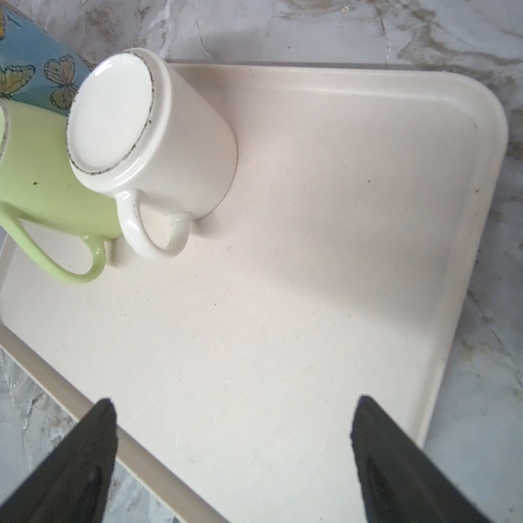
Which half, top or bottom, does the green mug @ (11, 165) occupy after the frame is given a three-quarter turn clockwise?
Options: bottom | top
bottom
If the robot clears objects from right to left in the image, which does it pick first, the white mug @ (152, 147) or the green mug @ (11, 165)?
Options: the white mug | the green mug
the white mug
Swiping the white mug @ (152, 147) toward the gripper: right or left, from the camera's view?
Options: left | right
right
